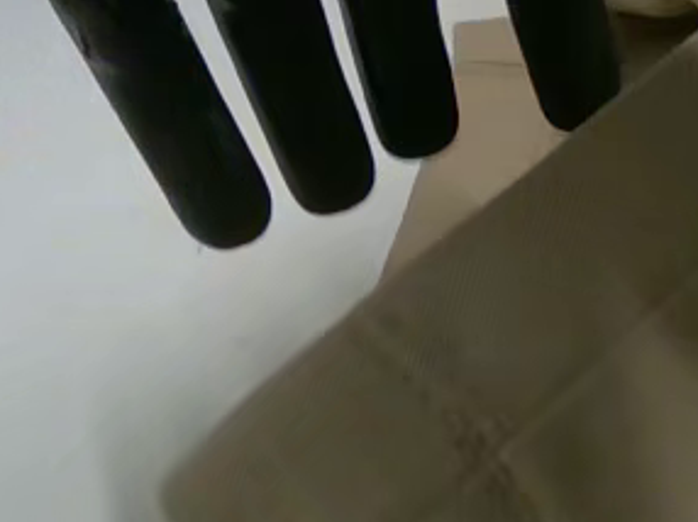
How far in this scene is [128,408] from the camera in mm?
305

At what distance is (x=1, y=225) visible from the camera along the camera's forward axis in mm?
376

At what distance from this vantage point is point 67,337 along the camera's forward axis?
32.8 cm

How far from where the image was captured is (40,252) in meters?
0.361

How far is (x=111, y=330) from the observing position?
0.329 metres

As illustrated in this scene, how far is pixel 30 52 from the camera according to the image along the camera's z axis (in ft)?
1.615

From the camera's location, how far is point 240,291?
33.9 cm

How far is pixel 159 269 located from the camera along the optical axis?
1.149 feet

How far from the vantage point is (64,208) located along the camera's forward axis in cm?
37.8

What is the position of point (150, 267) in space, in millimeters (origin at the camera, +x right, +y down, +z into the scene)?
(-68, 3, 351)
